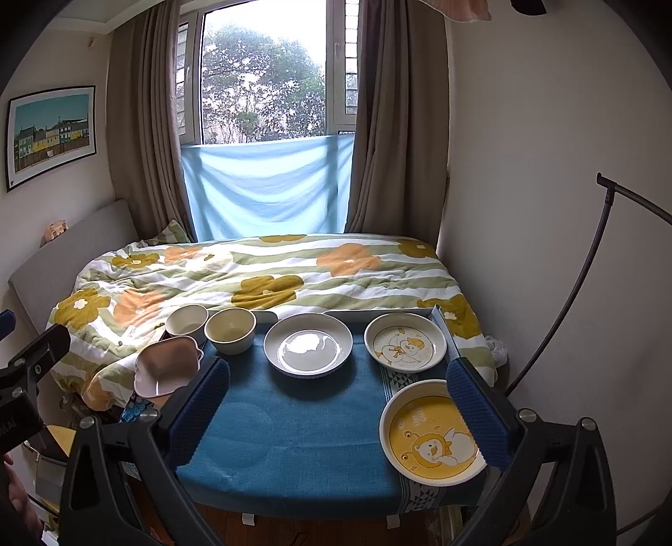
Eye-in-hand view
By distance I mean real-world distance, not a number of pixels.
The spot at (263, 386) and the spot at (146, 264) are 45.5 inches apart.
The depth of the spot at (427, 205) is 56.1 inches.
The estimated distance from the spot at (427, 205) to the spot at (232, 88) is 58.8 inches.
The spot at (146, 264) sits 44.1 inches from the camera.
